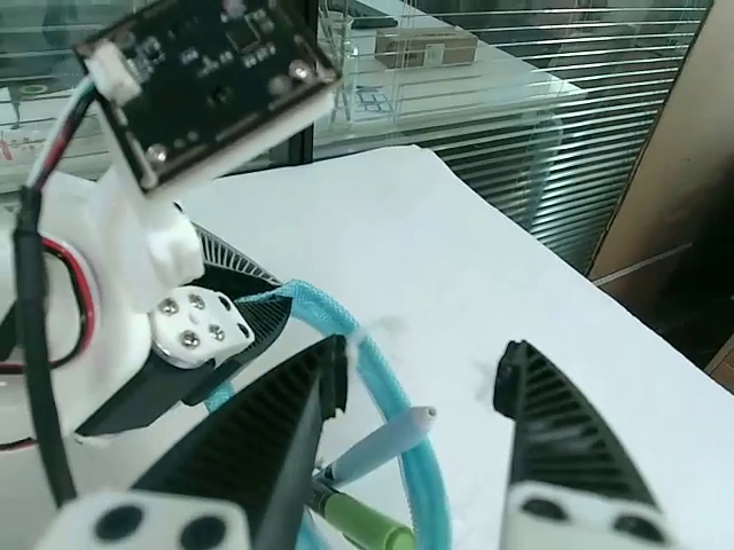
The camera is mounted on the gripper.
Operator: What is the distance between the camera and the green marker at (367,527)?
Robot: About 19.0 centimetres
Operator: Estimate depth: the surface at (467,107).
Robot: About 82.0 centimetres
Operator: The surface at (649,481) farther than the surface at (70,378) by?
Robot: About 23.9 centimetres
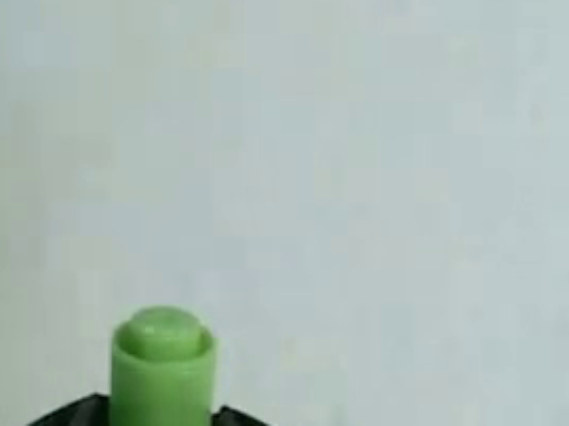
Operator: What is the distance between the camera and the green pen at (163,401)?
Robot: About 11.9 centimetres
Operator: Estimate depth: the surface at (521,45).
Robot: About 33.9 centimetres
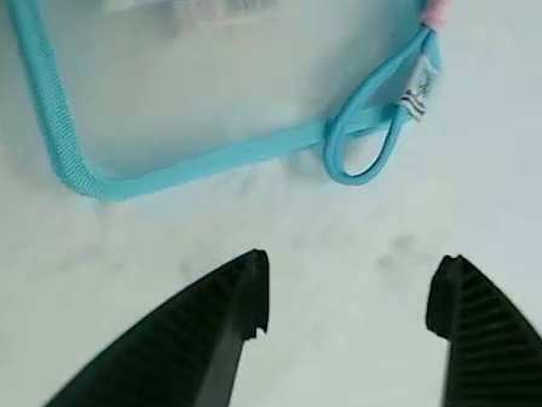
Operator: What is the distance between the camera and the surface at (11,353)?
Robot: About 25.2 centimetres
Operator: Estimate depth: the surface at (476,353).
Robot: About 9.6 centimetres
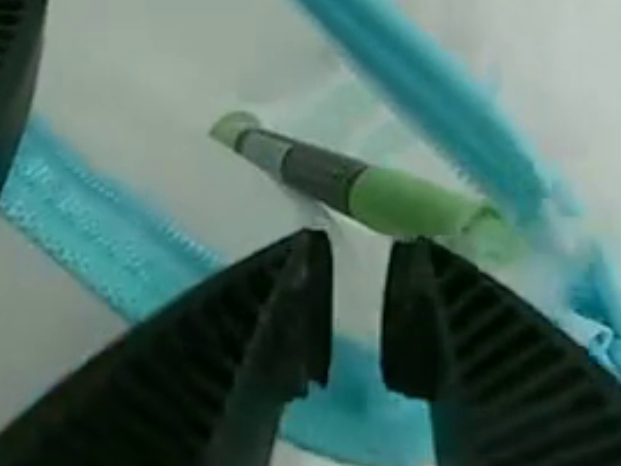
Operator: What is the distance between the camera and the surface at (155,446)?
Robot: About 9.8 centimetres
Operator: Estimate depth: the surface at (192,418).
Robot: About 10.2 centimetres
